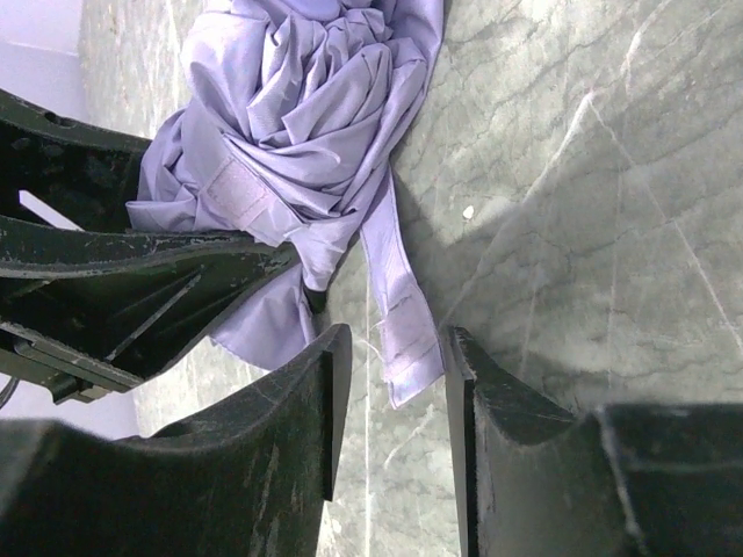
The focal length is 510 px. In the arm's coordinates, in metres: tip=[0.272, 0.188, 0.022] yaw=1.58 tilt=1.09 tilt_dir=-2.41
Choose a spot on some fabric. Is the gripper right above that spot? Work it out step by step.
Fabric: pixel (308, 69)
Going straight down, the gripper lands at: (422, 334)
Gap right in the picture ≈ -0.009 m
Gap up in the picture ≈ 0.075 m
Picture right, in the arm's axes = (cos(yaw), sin(yaw)) = (cos(1.58), sin(1.58)) = (-0.009, 1.000)
Picture up, in the arm's axes = (-sin(yaw), cos(yaw)) = (-1.000, -0.009)
Move = gap right × picture right + gap up × picture up = -0.009 × (-0.009, 1.000) + 0.075 × (-1.000, -0.009) = (-0.075, -0.010) m
New position = tip + move = (0.272, 0.188) + (-0.075, -0.010) = (0.197, 0.178) m
Distance to move = √((-0.075)² + (-0.010)²) = 0.076 m
Lined up (within 0.02 m)? 0.076 ≥ 0.02, so no
